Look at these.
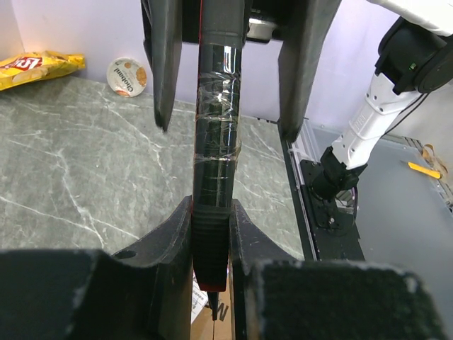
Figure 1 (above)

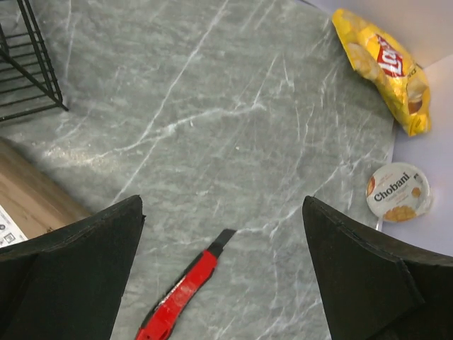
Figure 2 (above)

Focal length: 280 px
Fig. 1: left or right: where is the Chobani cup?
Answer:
Left
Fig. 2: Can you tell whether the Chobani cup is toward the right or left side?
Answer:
Right
